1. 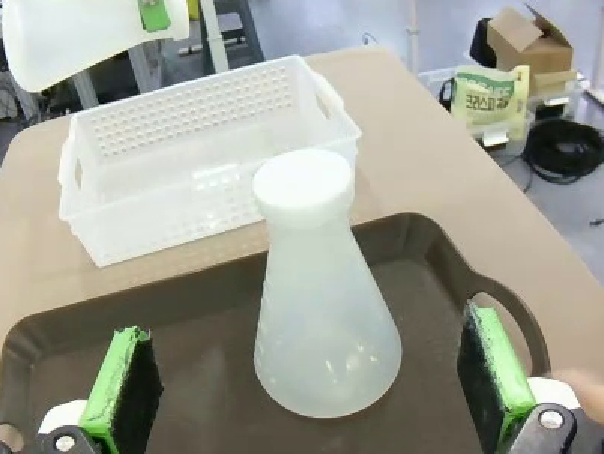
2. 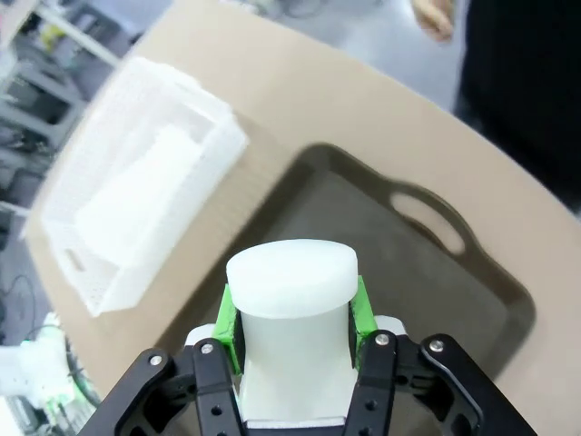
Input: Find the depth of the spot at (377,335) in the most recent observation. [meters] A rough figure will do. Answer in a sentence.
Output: Relative to the camera, the spot at (377,335) in the most recent observation sits at a depth of 0.11 metres.
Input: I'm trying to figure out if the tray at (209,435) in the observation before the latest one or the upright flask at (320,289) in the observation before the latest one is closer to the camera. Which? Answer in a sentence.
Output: Comparing the tray at (209,435) in the observation before the latest one with the upright flask at (320,289) in the observation before the latest one, the nearer to the camera is the upright flask.
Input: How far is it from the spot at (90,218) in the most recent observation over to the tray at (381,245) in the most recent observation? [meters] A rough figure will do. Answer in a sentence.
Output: From the spot at (90,218) in the most recent observation to the tray at (381,245) in the most recent observation it is 0.31 metres.
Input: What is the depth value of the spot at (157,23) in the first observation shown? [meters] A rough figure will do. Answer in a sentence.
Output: The estimated depth of the spot at (157,23) in the first observation shown from the camera is 0.45 metres.
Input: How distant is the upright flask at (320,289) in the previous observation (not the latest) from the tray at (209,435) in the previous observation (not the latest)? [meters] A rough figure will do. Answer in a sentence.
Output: The distance separating the tray at (209,435) in the previous observation (not the latest) and the upright flask at (320,289) in the previous observation (not the latest) is roughly 0.15 metres.
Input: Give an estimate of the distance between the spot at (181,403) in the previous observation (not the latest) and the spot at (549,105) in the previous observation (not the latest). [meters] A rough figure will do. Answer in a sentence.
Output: distance from the spot at (181,403) in the previous observation (not the latest) to the spot at (549,105) in the previous observation (not the latest) is roughly 2.10 metres
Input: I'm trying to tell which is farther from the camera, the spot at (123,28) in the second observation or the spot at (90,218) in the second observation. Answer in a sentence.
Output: Of the spot at (123,28) in the second observation and the spot at (90,218) in the second observation, the one farther from the camera is the spot at (123,28) in the second observation.
